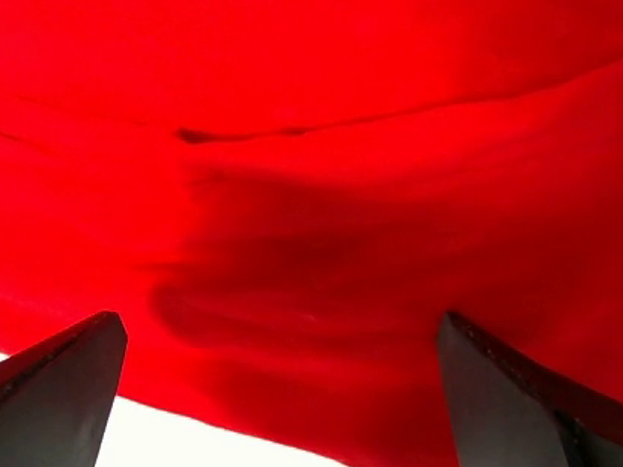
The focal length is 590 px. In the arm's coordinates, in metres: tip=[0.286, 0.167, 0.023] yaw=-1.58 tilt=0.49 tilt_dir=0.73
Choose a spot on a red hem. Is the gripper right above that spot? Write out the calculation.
Red hem: pixel (322, 268)
Where the gripper would land: (298, 300)
Offset right in the picture ≈ 0.006 m
Offset up in the picture ≈ 0.011 m
Picture right, in the arm's axes = (cos(yaw), sin(yaw)) = (cos(-1.58), sin(-1.58)) = (-0.009, -1.000)
Picture up, in the arm's axes = (-sin(yaw), cos(yaw)) = (1.000, -0.009)
Move = offset right × picture right + offset up × picture up = 0.006 × (-0.009, -1.000) + 0.011 × (1.000, -0.009) = (0.011, -0.006) m
New position = tip + move = (0.286, 0.167) + (0.011, -0.006) = (0.297, 0.161) m
Distance to move = √(0.011² + (-0.006)²) = 0.013 m
Lined up (within 0.02 m)? 0.013 < 0.02, so yes
